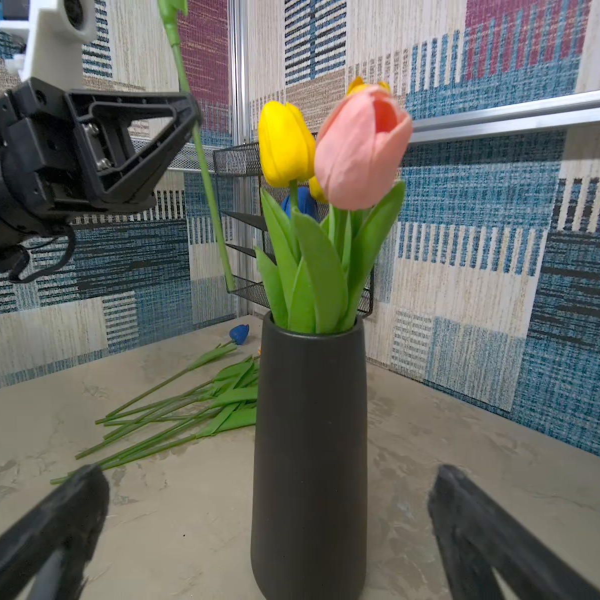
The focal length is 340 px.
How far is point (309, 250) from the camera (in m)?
0.17
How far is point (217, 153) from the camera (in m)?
0.73
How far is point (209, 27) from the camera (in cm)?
76.7
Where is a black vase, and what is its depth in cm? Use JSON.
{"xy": [308, 536], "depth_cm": 23.4}
